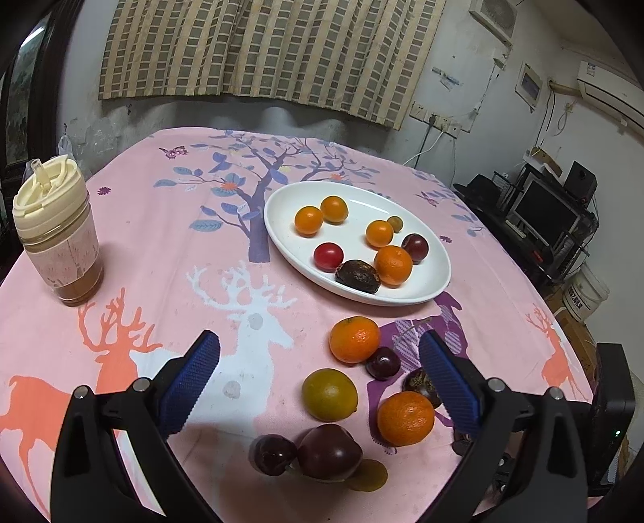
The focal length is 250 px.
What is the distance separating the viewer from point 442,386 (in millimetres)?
80

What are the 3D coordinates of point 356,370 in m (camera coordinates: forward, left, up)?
(0.196, -0.032, -0.090)

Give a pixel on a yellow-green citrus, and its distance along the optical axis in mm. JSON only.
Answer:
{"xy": [329, 394], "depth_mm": 145}

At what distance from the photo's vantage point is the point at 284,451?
0.11 meters

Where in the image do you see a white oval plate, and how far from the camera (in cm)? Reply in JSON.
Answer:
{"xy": [436, 277], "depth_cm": 29.5}

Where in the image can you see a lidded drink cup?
(56, 229)

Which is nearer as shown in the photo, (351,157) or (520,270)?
(520,270)

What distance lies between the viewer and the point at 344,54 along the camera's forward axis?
0.76 metres

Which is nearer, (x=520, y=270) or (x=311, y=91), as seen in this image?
(x=520, y=270)

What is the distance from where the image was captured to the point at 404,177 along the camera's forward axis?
0.66 metres

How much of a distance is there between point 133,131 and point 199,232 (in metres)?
1.09

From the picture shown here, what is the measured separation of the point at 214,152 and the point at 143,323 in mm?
400

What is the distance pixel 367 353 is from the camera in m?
0.19

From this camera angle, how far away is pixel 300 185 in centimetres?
36.3

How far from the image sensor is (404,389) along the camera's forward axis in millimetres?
191

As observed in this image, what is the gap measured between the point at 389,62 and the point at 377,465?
116.5cm

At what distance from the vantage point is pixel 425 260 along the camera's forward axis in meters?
0.34

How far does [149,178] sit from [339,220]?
32.4cm

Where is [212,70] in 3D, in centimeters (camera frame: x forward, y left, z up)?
(60.9, 37.4, 68.6)

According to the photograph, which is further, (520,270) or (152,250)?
(520,270)
